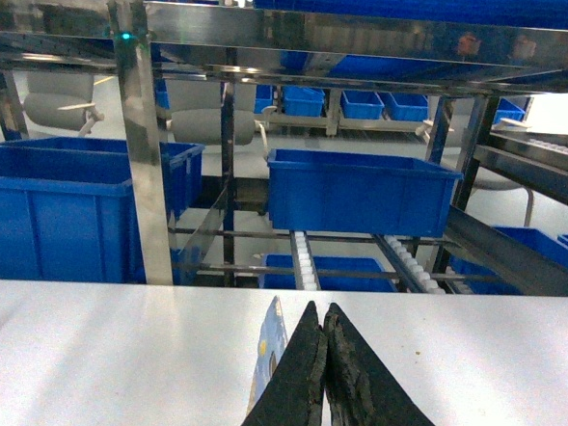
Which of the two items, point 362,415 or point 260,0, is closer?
point 362,415

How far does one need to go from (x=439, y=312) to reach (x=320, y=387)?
1.645ft

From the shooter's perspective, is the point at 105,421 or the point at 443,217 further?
the point at 443,217

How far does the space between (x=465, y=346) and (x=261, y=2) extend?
1.523ft

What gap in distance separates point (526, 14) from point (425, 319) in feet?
1.219

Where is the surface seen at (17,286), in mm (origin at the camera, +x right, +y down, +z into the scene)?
(-363, 101, 525)

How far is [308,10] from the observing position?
0.418m

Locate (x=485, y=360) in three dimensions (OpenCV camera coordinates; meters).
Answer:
(0.239, 0.176, 0.447)

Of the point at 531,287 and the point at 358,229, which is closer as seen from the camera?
the point at 531,287

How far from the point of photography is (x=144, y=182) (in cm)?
47.1

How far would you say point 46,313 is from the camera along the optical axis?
0.486 m

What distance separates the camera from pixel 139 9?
388mm

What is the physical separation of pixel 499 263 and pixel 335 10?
677mm

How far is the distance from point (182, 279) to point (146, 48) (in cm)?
36.1

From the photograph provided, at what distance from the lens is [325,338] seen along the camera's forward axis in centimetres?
8.3

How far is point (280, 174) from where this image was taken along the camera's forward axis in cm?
91.5

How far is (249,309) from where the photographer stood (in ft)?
1.666

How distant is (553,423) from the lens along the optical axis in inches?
14.88

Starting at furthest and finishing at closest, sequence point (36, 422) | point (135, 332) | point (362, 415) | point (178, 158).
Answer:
point (178, 158) → point (135, 332) → point (36, 422) → point (362, 415)

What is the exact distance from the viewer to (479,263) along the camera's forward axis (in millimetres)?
896

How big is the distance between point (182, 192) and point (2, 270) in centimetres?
45.4

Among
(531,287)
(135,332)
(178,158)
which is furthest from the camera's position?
(178,158)

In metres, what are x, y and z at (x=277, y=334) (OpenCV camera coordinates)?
(-0.004, 0.086, 0.268)
